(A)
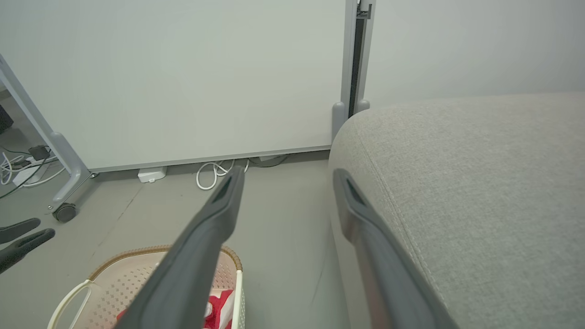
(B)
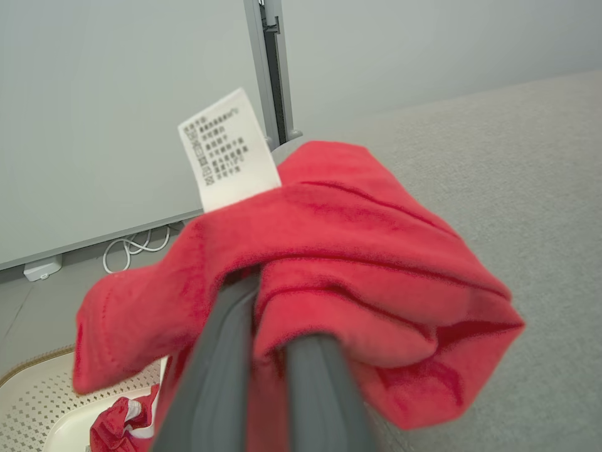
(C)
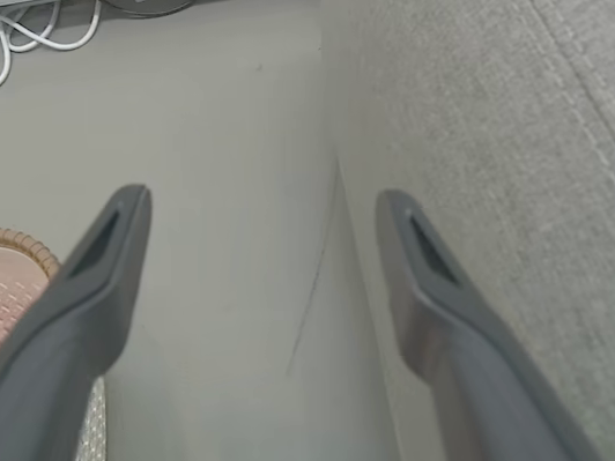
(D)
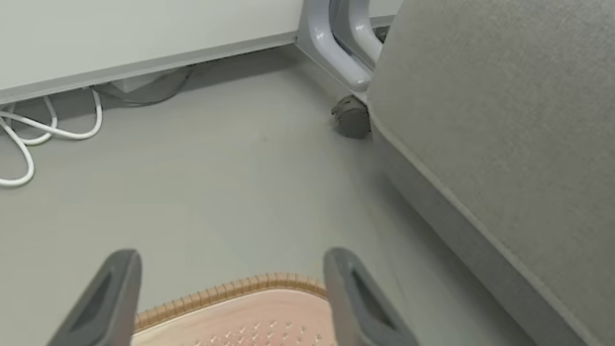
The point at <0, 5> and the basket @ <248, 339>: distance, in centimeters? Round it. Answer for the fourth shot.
46 cm
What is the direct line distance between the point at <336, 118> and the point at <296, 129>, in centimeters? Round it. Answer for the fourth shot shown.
6 cm
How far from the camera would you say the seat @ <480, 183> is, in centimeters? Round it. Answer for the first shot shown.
23 cm
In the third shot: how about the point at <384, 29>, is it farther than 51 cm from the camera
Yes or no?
no
